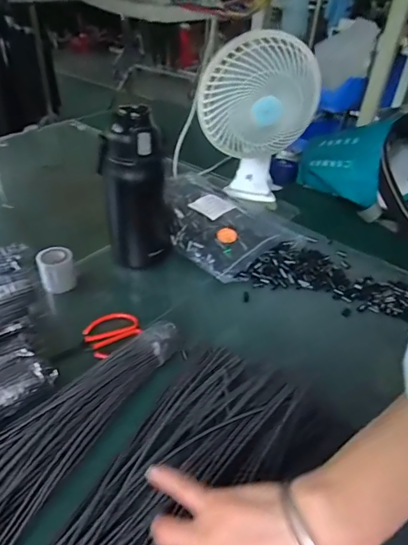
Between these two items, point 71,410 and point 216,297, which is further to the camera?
point 216,297

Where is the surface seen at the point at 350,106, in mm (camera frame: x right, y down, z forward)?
(346, -392, 927)

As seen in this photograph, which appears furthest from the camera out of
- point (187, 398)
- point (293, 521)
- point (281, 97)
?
point (281, 97)

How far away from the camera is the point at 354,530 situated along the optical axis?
0.238m

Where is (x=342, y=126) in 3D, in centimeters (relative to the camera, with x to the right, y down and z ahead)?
(33.9, -35.7, 96.3)

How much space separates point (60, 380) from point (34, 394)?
0.190ft

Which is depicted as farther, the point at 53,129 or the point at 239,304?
the point at 53,129

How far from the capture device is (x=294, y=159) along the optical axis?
3.160 feet

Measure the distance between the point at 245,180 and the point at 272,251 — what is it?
0.227 metres

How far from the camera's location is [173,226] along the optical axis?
26.26 inches

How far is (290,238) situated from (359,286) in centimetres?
14.4

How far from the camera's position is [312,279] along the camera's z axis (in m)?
0.631

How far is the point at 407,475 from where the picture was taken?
0.250 metres

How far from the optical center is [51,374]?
0.438m

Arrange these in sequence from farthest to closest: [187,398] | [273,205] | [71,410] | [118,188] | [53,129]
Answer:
[53,129]
[273,205]
[118,188]
[187,398]
[71,410]

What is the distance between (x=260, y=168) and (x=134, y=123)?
39.7 centimetres

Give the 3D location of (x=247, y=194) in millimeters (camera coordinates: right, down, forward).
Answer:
(93, -165, 835)

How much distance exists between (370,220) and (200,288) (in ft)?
1.254

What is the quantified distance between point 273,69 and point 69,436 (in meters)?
0.598

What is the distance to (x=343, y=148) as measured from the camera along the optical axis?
0.779 meters

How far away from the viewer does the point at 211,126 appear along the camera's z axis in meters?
0.702

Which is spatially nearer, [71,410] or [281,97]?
[71,410]

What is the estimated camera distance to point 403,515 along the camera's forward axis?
242 mm
